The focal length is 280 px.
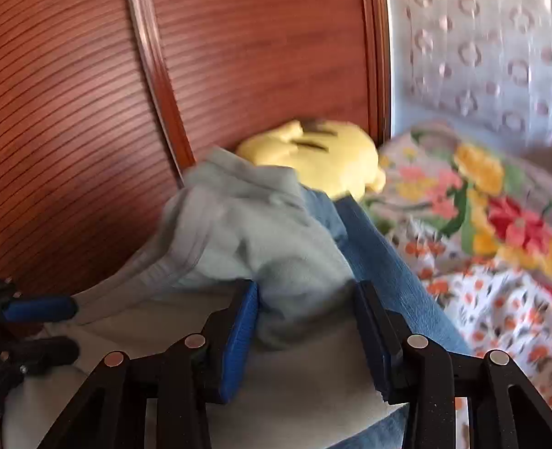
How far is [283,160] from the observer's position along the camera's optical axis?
1.851 feet

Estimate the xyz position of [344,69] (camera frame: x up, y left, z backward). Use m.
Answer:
(0.480, -0.203, -0.772)

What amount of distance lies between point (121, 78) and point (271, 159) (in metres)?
0.383

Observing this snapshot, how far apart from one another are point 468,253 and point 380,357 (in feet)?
1.985

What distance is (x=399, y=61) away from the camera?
1530mm

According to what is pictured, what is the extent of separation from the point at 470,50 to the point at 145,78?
64.01 inches

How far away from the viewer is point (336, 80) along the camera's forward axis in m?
0.773

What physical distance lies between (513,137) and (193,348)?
180.6 cm

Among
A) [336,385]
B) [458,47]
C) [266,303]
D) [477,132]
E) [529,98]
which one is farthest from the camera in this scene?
[477,132]

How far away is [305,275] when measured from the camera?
11.7cm

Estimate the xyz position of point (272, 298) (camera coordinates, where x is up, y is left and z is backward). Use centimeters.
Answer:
(-3.1, 0.2, -11.8)

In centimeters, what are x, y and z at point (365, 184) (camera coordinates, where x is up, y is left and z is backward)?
(9.8, -22.0, -67.7)

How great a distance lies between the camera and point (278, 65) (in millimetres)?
648

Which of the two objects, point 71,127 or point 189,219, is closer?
point 189,219

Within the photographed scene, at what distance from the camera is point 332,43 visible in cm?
70.4

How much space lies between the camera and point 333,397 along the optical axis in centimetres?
9.2

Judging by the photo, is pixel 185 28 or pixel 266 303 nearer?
pixel 266 303

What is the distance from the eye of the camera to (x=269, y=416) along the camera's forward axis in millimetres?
90

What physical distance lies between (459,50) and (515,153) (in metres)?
0.687

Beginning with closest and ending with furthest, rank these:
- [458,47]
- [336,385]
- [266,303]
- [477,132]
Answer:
[336,385], [266,303], [458,47], [477,132]

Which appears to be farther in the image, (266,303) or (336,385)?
(266,303)

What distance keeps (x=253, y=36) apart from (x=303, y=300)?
666mm

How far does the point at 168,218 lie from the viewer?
0.462 ft
